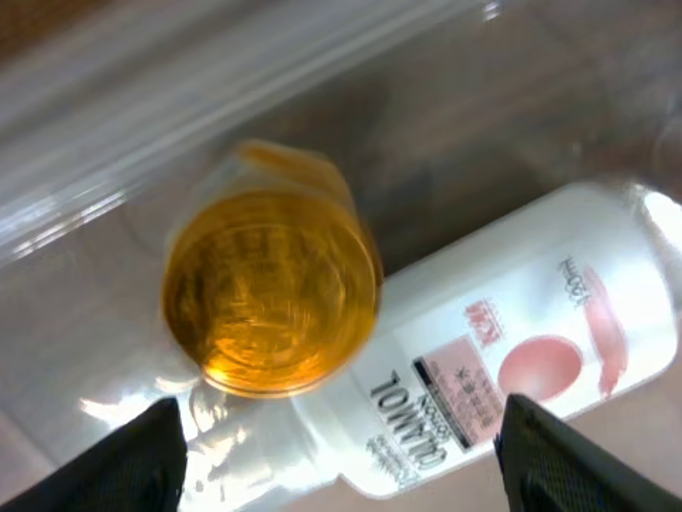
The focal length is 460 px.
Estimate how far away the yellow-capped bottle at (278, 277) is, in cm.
8.5
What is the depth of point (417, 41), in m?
0.12
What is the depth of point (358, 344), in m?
0.09
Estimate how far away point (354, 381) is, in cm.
12.0
